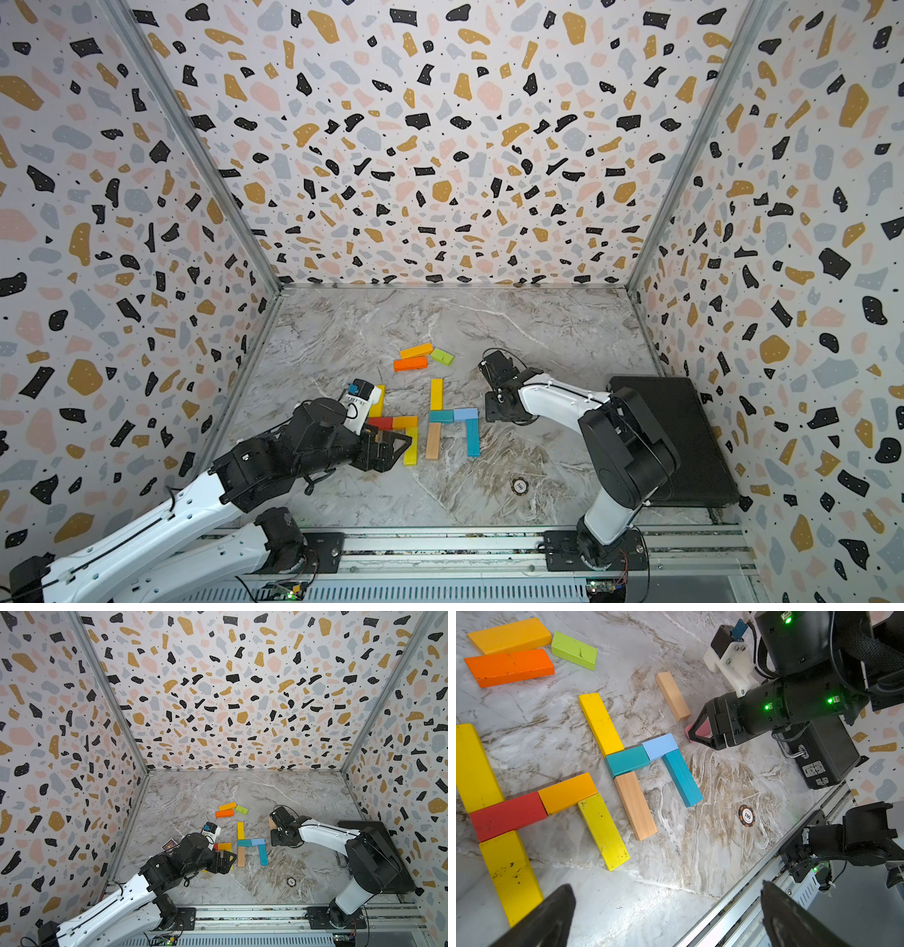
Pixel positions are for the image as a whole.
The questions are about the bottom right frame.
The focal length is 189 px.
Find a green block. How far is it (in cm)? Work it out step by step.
Position in the image: (574, 649)
Edges: (570, 661), (579, 641)
Size in pixels = √((579 - 570)² + (661 - 641)²) = 22 px
Real size ≈ 3.4 cm
Depth = focal length · real size / size in pixels = 189 · 3.4 / 22 = 29.2 cm
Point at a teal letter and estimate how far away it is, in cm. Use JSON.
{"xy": [626, 761], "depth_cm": 27.3}
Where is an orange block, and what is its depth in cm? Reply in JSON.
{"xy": [509, 668], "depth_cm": 24.0}
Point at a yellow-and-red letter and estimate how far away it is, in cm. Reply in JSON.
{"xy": [507, 815], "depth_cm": 19.8}
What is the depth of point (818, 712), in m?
0.197
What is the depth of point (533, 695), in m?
0.258
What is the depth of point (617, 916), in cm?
23.0
